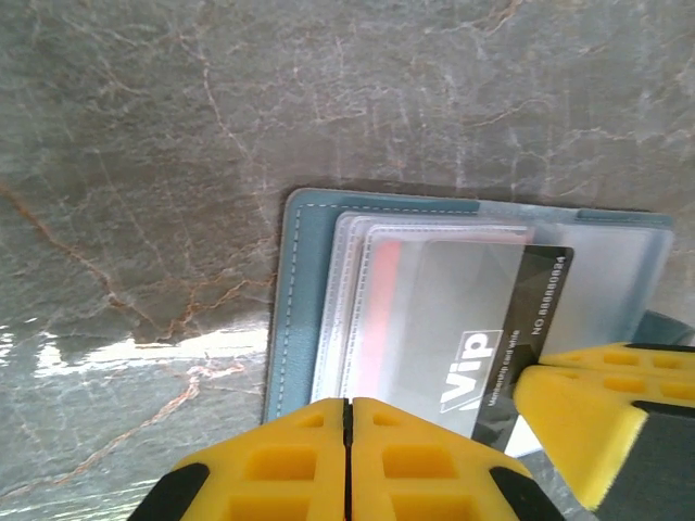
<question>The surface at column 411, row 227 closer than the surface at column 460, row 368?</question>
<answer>yes</answer>
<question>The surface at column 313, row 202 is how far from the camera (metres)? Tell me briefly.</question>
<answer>0.11 metres or so.</answer>
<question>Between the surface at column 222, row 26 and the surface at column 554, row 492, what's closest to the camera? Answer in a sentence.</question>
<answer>It looks like the surface at column 222, row 26 is nearer.</answer>
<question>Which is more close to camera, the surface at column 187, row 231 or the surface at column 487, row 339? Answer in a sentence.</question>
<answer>It looks like the surface at column 187, row 231 is nearer.</answer>
